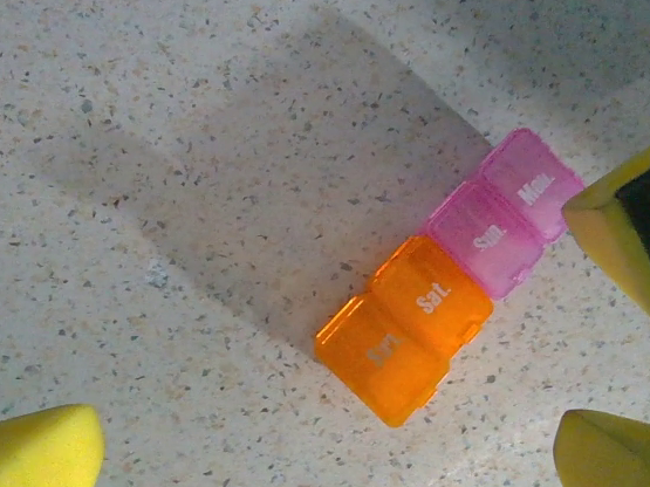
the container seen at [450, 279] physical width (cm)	4
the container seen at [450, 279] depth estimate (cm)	16
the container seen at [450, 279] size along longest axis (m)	0.11
